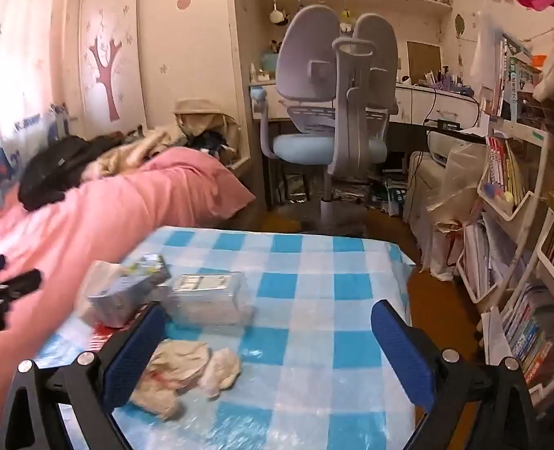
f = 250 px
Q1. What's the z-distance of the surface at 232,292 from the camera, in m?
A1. 0.282

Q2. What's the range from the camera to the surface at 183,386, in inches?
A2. 8.5

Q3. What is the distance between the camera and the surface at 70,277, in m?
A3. 0.336

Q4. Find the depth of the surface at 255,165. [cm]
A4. 135.2

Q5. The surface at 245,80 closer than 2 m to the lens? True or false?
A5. True

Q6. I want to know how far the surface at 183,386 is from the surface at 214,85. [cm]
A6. 129.9

